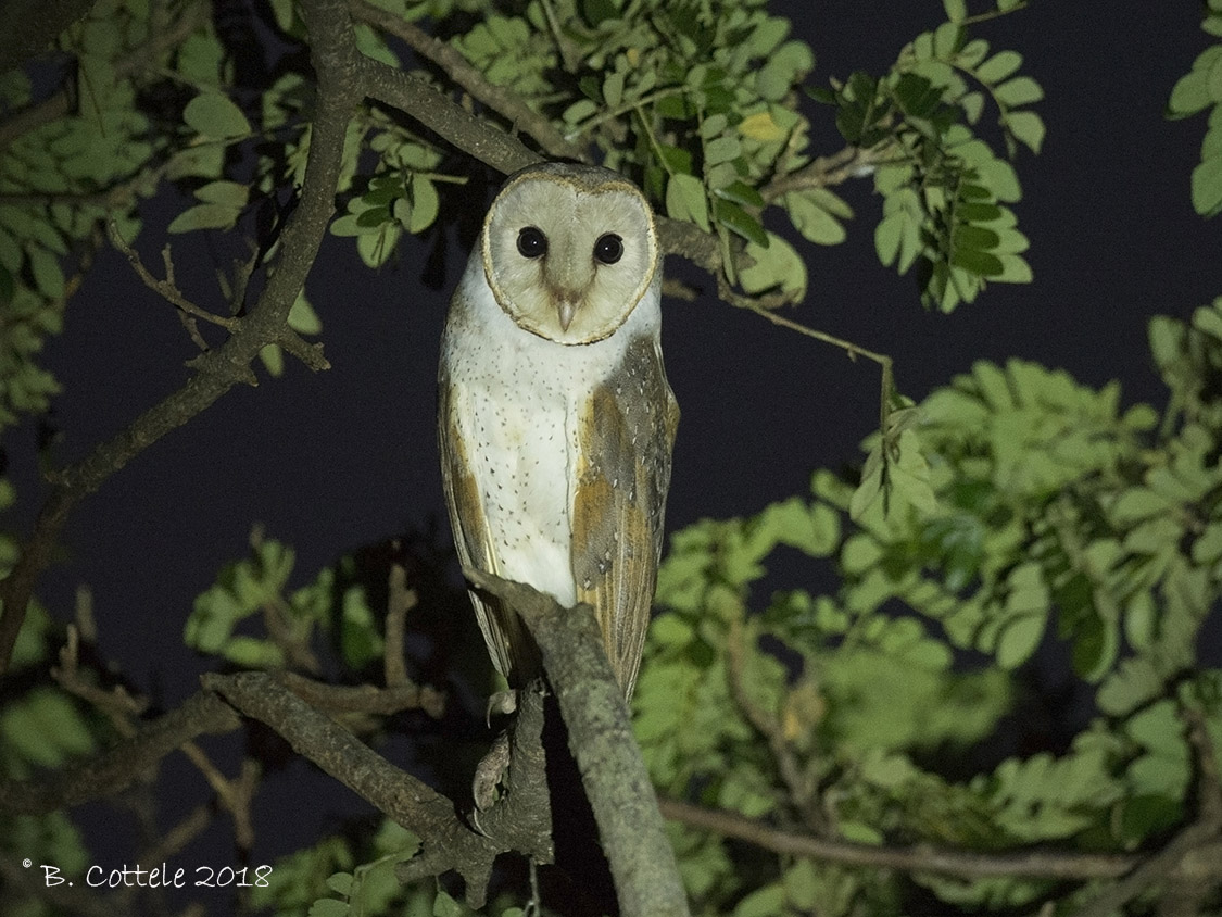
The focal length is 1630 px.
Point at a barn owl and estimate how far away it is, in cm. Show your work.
Position in the image: (558, 409)
Edges: (540, 673), (555, 163)
Size in pixels = sqrt((555 - 540)^2 + (673 - 163)^2) = 510 px
True size: about 31.0 cm
Depth = focal length * true size / size in pixels = 1630 * 31.0 / 510 = 99.1 cm
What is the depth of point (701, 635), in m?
1.344
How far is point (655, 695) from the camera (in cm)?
133.5
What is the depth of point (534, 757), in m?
0.891
